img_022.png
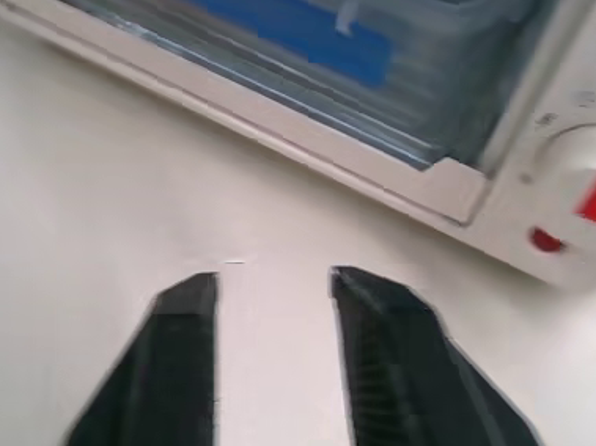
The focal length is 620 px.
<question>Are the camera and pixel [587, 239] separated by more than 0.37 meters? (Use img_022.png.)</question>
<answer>No</answer>
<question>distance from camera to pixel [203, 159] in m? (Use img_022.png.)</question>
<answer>About 0.293 meters</answer>
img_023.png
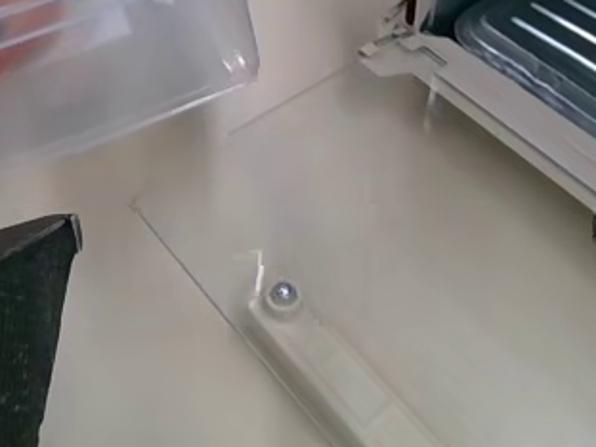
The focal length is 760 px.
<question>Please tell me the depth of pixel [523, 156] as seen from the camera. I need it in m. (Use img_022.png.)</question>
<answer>About 0.225 meters</answer>
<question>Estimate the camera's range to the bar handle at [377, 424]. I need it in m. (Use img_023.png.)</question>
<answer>About 0.258 meters</answer>
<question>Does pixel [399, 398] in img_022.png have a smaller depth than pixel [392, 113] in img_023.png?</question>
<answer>Yes</answer>
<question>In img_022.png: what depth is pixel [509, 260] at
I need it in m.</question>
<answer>About 0.254 meters</answer>
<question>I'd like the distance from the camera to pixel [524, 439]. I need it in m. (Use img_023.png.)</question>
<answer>About 0.255 meters</answer>
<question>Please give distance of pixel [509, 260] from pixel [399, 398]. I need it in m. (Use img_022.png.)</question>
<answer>About 0.202 meters</answer>
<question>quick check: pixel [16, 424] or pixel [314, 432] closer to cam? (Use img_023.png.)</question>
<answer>Pixel [16, 424]</answer>
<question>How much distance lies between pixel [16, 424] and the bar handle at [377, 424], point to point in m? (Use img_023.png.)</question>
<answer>About 0.191 meters</answer>
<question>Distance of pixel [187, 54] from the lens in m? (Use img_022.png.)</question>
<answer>About 0.280 meters</answer>
